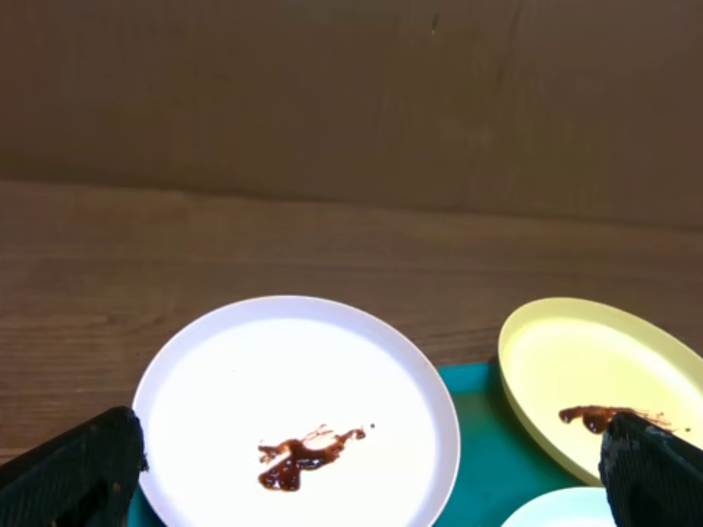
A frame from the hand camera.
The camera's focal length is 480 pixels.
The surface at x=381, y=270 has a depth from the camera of 49 centimetres.
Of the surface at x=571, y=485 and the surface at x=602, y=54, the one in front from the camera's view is the surface at x=571, y=485.
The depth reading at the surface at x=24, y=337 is 34 centimetres.
